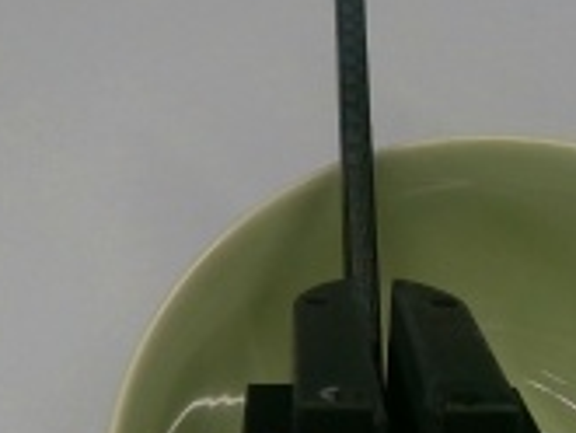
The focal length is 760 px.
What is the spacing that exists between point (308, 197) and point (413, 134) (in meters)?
0.106

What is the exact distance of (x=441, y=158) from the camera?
150mm

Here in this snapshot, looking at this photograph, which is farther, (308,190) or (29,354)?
(29,354)

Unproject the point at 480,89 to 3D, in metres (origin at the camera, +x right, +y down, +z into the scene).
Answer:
(0.063, -0.042, 0.254)

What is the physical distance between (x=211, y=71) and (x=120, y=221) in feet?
0.227

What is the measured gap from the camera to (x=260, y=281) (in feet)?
0.486

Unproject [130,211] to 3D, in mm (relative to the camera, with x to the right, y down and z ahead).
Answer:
(-49, -1, 241)

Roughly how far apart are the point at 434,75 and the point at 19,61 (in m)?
0.154

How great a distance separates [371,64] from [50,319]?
13.7cm

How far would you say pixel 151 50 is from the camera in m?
0.287

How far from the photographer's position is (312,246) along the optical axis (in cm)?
15.3

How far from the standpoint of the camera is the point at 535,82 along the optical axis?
9.94 inches

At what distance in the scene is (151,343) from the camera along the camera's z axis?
0.428 feet

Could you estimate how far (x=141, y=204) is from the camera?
0.242m

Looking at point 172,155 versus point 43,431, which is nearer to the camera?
point 43,431

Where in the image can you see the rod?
(350, 92)

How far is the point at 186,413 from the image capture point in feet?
0.450
